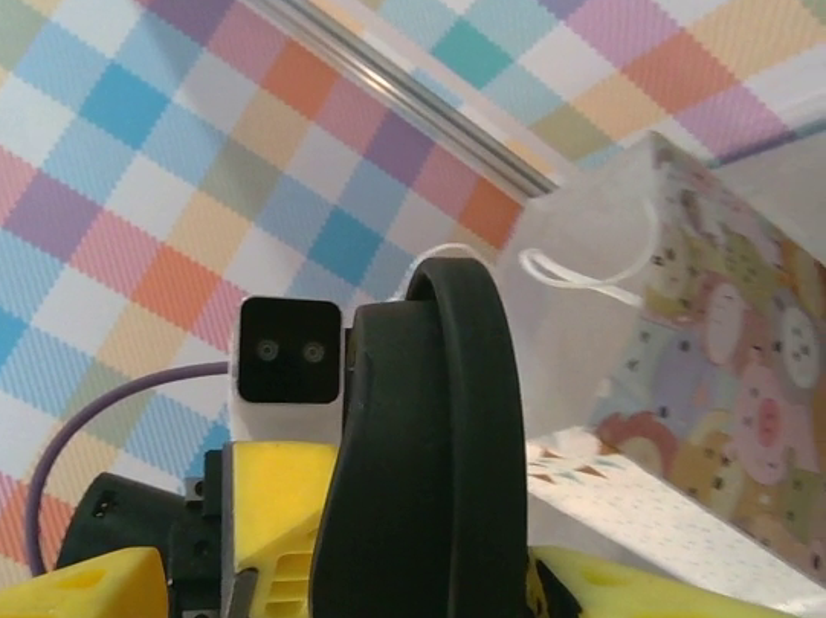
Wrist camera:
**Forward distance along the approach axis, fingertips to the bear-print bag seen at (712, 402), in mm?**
about 193 mm

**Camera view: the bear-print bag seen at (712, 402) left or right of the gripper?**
right

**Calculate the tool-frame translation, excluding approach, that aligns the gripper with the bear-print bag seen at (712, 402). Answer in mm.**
right: 191 mm, down: 84 mm

